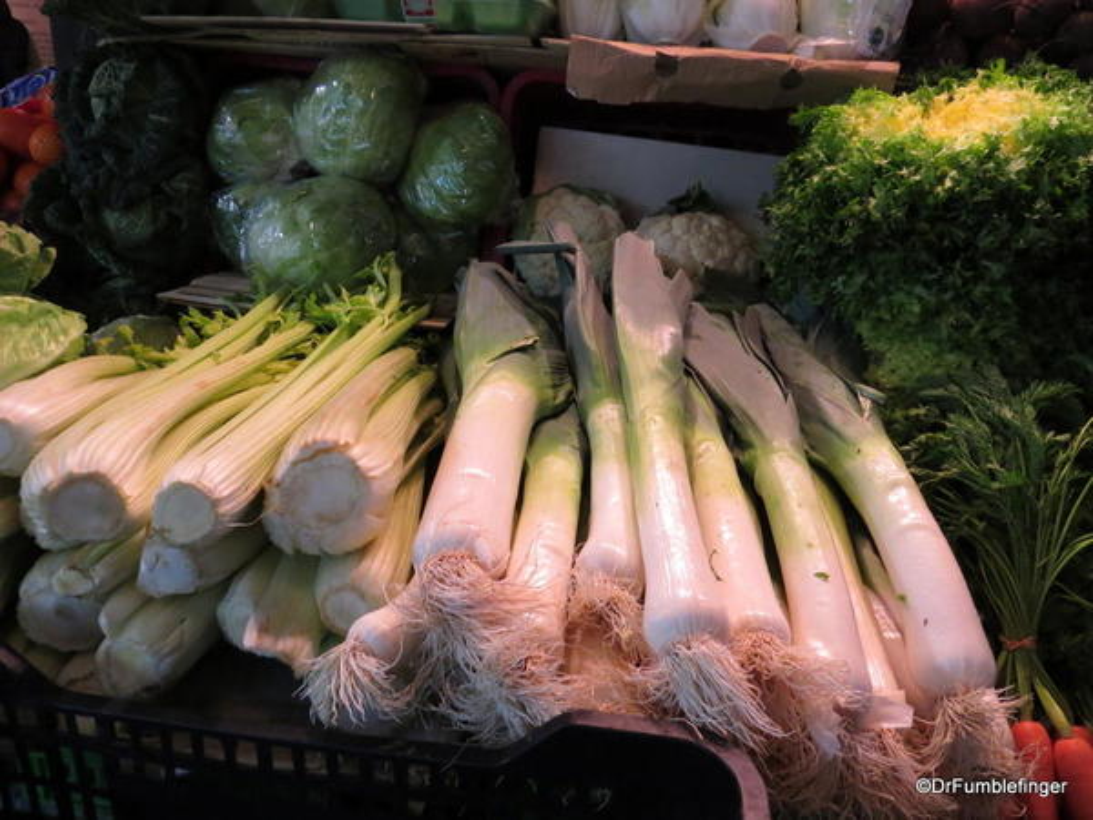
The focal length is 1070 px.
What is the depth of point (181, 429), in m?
0.928
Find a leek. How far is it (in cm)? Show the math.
Position in the image: (674, 511)
Opposite edges: (627, 234), (715, 733)
Size in the image = √((715 - 627)² + (733 - 234)²) = 507 px
Physical size ≈ 39.6 cm
Depth = focal length · physical size / size in the image = 1070 · 39.6 / 507 = 83.6 cm
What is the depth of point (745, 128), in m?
1.334
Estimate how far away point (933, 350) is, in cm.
99.1
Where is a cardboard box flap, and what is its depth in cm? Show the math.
Position in the image: (715, 77)
Opposite edges: (569, 70), (893, 81)
Size in the image = √((893 - 569)² + (81 - 70)²) = 324 px
Physical size ≈ 33.2 cm
Depth = focal length · physical size / size in the image = 1070 · 33.2 / 324 = 109.6 cm
